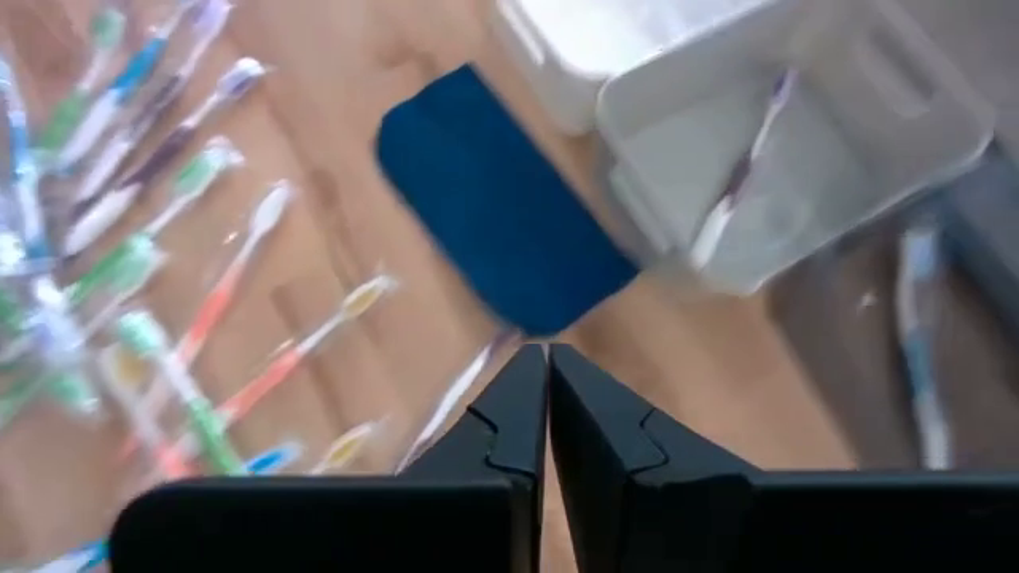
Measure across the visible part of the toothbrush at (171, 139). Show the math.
Physical span ~ 17.7 cm
Edges: (64, 246), (252, 60)
Apparent span = sqrt((252 - 64)**2 + (246 - 60)**2) = 264 px
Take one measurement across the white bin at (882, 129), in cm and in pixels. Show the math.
Physical span ~ 20.3 cm
Edges: (630, 216), (930, 42)
Apparent span = sqrt((930 - 630)**2 + (216 - 42)**2) = 347 px
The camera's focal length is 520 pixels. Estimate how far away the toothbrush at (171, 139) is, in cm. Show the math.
Depth = focal length * physical span / apparent span = 520 * 17.7 / 264 = 34.9 cm
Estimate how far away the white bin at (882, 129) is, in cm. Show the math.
Depth = focal length * physical span / apparent span = 520 * 20.3 / 347 = 30.4 cm
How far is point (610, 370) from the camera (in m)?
0.325
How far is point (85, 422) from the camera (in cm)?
30.8
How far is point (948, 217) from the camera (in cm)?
31.8
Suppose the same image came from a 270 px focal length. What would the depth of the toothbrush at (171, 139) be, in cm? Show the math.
Depth = focal length * physical span / apparent span = 270 * 17.7 / 264 = 18.1 cm
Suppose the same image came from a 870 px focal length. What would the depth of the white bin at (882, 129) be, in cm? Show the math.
Depth = focal length * physical span / apparent span = 870 * 20.3 / 347 = 50.9 cm
